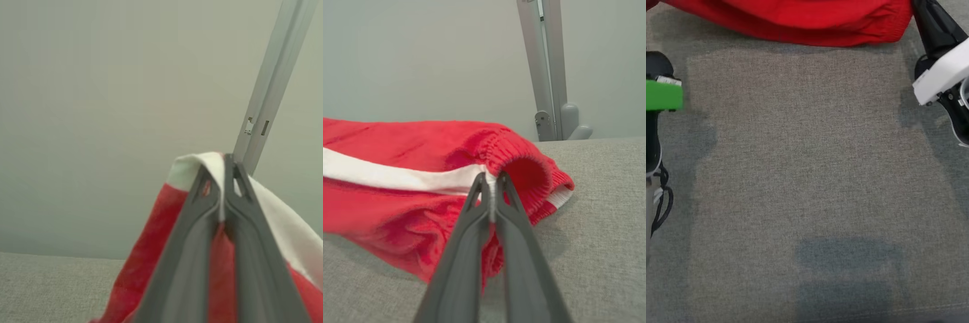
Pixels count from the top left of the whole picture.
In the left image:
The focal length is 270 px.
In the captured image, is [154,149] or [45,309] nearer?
[45,309]

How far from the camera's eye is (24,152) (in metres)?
0.545

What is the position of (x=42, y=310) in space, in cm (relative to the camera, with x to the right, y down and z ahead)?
(-9.7, 12.3, 24.4)

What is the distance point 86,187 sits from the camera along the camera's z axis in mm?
583

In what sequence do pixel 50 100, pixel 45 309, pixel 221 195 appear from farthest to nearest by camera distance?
1. pixel 50 100
2. pixel 45 309
3. pixel 221 195

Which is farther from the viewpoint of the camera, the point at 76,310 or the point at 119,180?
the point at 119,180

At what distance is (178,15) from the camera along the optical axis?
0.454 metres

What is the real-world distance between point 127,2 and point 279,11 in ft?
0.903

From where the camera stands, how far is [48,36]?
0.463 meters

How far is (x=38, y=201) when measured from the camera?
588 millimetres

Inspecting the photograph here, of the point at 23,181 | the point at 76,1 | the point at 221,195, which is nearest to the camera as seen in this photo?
the point at 221,195

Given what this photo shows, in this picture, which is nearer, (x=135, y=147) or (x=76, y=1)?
(x=76, y=1)

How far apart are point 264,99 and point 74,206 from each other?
0.456 meters

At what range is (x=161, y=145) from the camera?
55.4 centimetres

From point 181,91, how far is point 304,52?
269mm

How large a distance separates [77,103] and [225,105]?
11.00 inches

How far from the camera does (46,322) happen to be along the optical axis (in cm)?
23.3

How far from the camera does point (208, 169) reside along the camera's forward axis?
89 millimetres

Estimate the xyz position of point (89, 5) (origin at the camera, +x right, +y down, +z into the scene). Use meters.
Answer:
(-0.117, -0.253, 0.445)

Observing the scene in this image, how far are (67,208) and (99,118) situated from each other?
207mm

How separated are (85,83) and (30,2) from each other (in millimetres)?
144

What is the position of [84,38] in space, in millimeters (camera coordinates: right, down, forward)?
(-126, -208, 466)

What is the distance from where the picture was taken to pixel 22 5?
1.451ft
